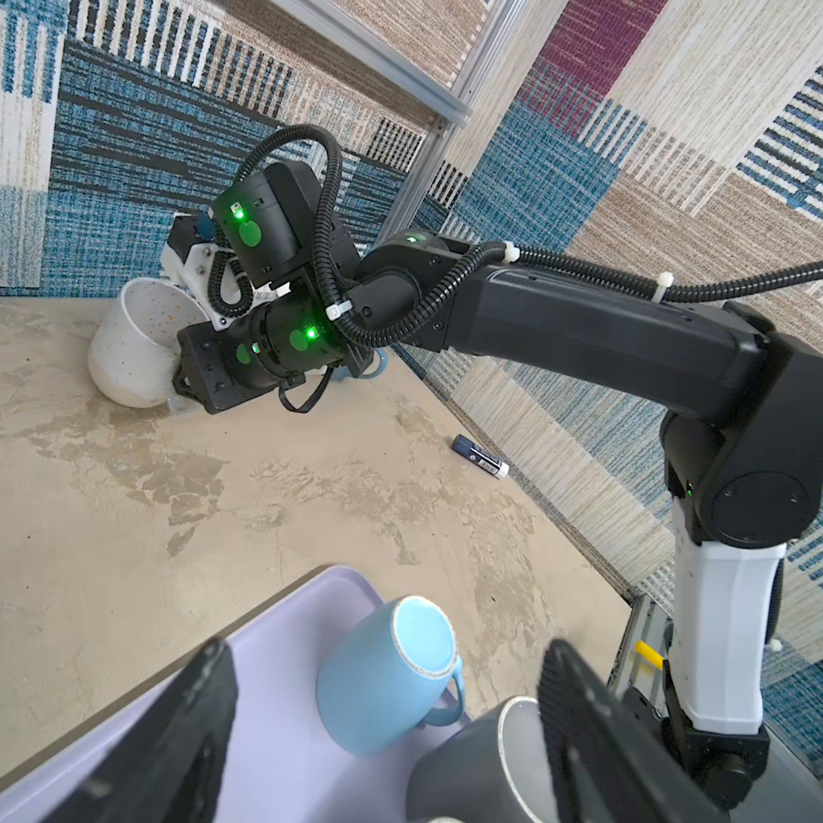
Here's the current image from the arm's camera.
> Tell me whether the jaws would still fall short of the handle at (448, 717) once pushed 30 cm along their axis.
No
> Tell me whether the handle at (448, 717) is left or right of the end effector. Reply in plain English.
To line up with the handle at (448, 717), the gripper must shift right.
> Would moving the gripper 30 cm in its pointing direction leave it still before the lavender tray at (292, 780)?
No
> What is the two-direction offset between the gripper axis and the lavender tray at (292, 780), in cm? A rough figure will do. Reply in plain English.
To center the lavender tray at (292, 780) on the tool axis, the gripper moves 7 cm to the left and 28 cm down.
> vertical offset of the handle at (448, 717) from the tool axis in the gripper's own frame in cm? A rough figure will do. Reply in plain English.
The up/down move of the end effector in its own frame that lines it up with the handle at (448, 717) is 31 cm down.
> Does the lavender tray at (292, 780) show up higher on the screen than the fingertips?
No.
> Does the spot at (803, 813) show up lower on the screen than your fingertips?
Yes.
